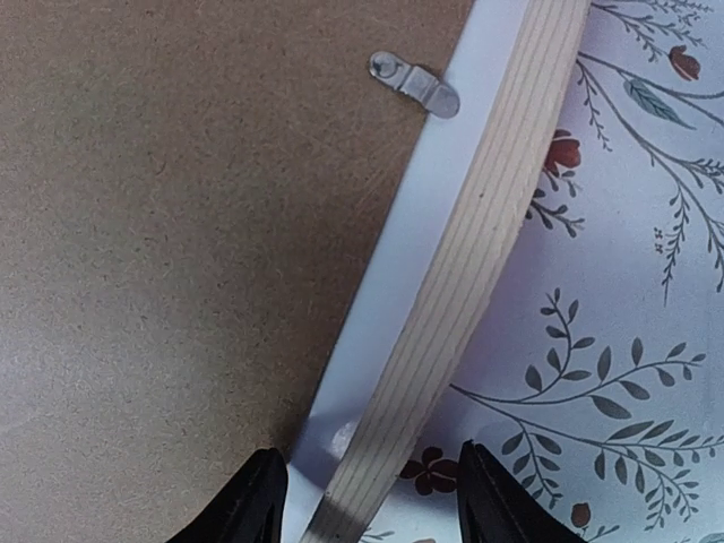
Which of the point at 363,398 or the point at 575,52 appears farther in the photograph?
the point at 363,398

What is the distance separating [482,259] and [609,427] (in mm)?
62

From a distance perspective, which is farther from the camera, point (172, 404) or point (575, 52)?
point (172, 404)

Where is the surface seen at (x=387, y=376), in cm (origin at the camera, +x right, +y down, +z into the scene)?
(0.5, 2.2, 7.8)

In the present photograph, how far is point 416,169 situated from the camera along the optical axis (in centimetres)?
9.1

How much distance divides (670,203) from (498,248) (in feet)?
0.18

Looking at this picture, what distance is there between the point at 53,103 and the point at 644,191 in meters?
0.15

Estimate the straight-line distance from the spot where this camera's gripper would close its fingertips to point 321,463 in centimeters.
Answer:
1.3

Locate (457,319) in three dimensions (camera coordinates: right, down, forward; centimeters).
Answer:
(1.8, 1.0, 7.4)

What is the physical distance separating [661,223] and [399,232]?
0.227 feet

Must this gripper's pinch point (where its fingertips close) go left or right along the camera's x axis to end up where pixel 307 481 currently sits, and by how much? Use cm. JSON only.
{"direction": "left", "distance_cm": 1.7}

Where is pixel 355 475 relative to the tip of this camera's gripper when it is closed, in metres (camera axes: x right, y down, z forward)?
(-0.003, -0.005, -0.013)

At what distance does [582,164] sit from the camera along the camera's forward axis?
8.5cm

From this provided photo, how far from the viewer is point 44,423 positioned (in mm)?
77

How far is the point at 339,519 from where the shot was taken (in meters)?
0.08

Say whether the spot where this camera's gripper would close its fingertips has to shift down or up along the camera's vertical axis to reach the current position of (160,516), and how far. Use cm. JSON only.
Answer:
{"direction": "down", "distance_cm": 2.5}

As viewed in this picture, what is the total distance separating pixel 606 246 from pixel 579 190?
16 mm

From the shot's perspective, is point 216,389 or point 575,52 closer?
point 575,52

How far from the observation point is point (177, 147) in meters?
0.08

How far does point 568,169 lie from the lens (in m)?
0.09

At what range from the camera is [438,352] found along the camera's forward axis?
75 millimetres

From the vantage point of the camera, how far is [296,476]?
3.84 inches

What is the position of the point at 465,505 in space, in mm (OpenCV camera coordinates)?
(27, 63, 87)

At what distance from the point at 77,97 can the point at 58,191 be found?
24 millimetres

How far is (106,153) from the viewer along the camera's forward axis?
0.248ft
